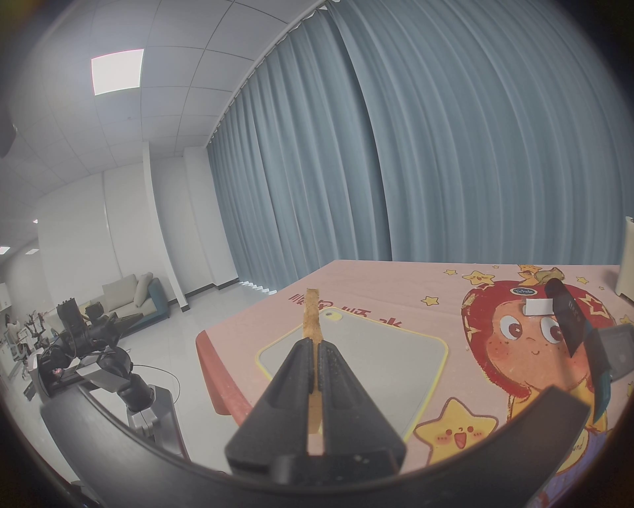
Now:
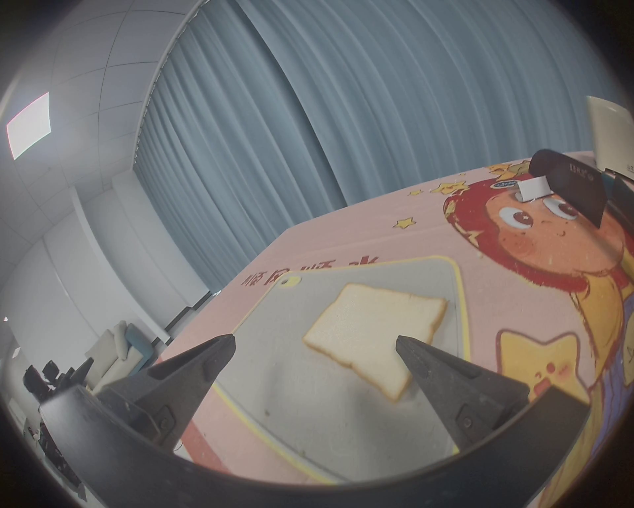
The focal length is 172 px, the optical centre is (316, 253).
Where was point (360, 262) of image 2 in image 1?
[387, 321]
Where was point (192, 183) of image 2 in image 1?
[257, 181]
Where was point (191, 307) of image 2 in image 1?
[216, 285]
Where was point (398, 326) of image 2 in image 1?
[396, 373]
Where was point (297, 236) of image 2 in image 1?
[342, 273]
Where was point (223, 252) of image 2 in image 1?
[264, 250]
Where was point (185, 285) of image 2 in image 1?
[218, 265]
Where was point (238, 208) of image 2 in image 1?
[292, 218]
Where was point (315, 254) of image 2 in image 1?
[355, 299]
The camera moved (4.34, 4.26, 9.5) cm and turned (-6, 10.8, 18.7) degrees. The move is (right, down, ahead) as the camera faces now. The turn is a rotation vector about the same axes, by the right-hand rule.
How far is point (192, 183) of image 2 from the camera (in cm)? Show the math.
Same point in image 1: (257, 181)
Lens distortion: too large to triangulate
Depth ≈ 149.3 cm
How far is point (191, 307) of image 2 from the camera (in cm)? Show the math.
Same point in image 1: (216, 285)
Lens distortion: too large to triangulate
Depth ≈ 266.3 cm
